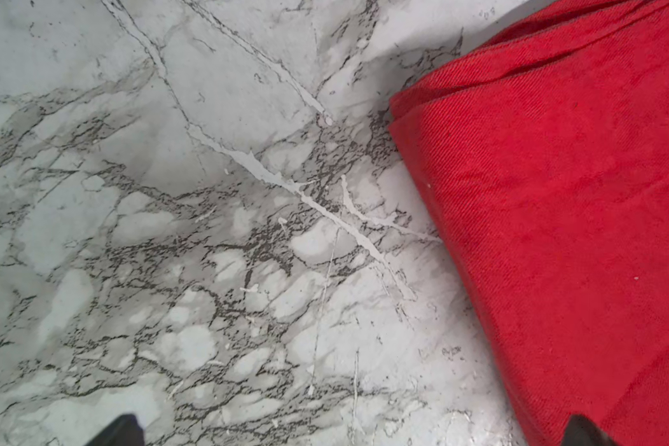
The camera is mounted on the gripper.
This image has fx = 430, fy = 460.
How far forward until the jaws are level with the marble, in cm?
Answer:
19.2 cm
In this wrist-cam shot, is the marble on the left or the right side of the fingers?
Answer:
left
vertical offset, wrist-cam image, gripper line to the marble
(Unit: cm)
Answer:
5.6 cm up
